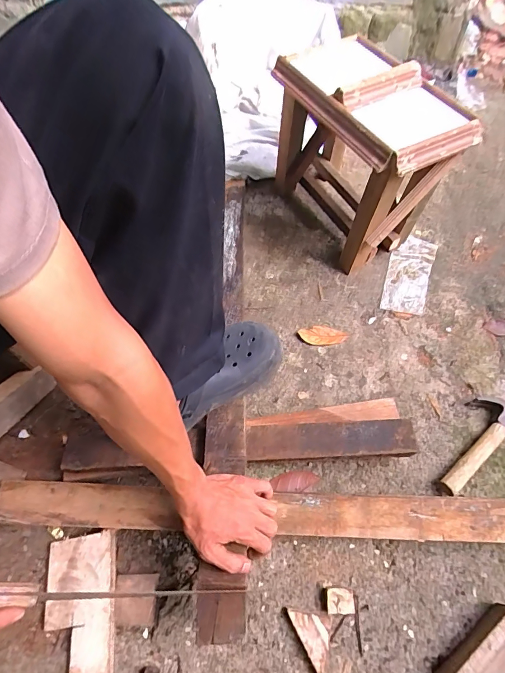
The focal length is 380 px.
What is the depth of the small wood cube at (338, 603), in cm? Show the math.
Endpoints: (326, 601), (355, 601)
Physical span ≈ 4.1 cm
Span in the image = 355 - 326 = 29 px
Distance = focal length × physical span / span in the image = 380 × 4.1 / 29 = 53.7 cm
